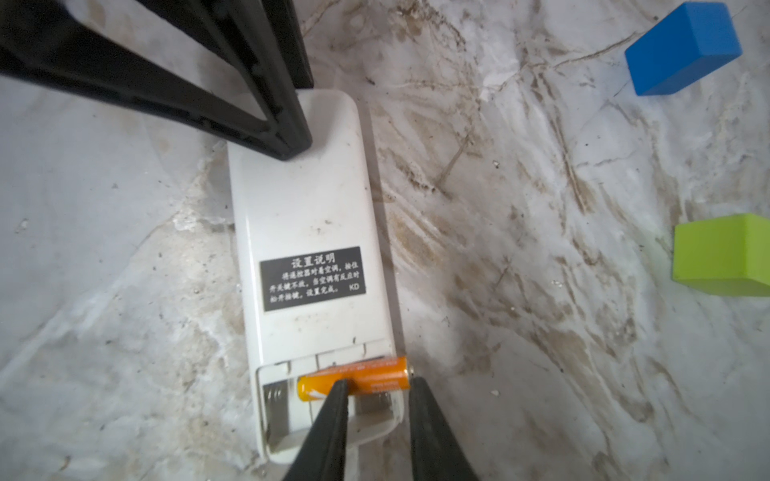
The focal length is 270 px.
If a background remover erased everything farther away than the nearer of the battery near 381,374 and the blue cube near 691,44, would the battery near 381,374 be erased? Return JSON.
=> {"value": "no"}
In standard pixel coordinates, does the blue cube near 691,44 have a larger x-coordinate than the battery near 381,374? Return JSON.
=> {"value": "yes"}
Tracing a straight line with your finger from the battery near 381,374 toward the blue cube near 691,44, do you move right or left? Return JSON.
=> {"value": "right"}
